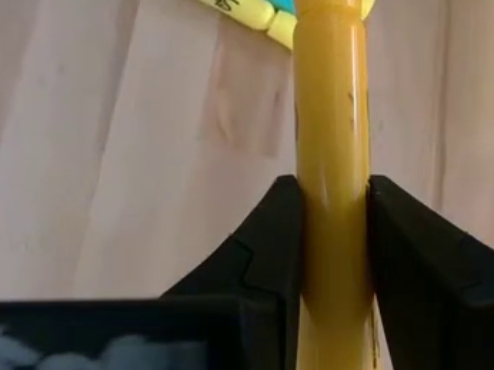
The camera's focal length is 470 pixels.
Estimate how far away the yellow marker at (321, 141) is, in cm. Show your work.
Physical size ≈ 1.5 cm
Edges: (295, 142), (368, 141)
Size in the image = √((368 − 295)² + (142 − 141)²) = 73 px
Distance from the camera = focal length × physical size ÷ size in the image = 470 × 1.5 ÷ 73 = 9.7 cm
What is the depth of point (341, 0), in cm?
9.9
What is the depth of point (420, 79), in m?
0.289
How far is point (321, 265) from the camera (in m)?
0.092
